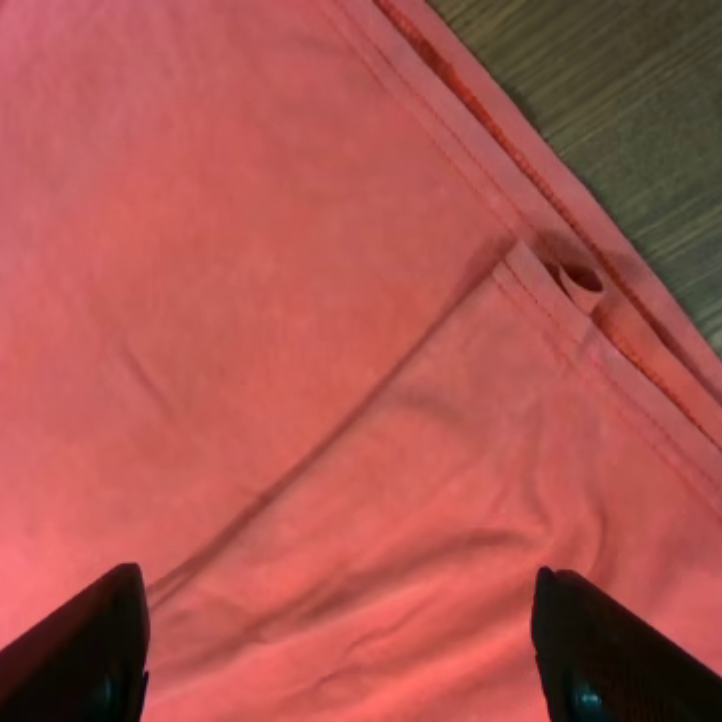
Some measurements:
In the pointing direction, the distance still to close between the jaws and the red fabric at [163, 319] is 16.2 cm.
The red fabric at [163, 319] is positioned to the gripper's left.
